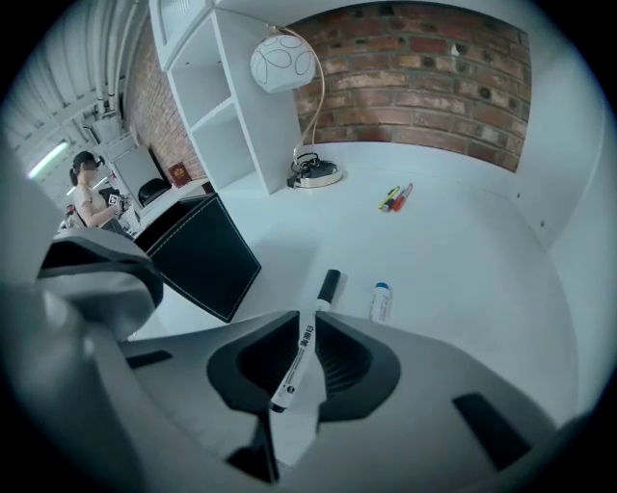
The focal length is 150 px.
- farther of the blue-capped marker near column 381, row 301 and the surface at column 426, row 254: surface at column 426, row 254
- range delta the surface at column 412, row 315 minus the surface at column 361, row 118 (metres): -0.255
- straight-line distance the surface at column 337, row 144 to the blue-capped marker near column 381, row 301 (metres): 0.459
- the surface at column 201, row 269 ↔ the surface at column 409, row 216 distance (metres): 0.304
